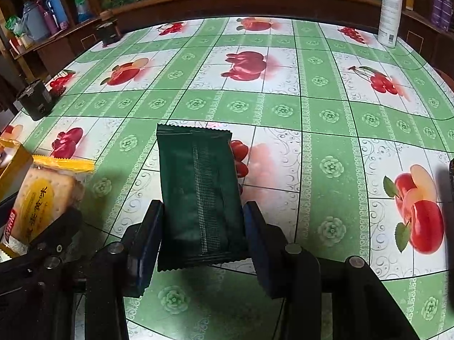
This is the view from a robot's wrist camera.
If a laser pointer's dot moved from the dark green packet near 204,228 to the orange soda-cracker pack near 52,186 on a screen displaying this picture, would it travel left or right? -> left
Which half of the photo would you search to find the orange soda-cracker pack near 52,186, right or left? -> left
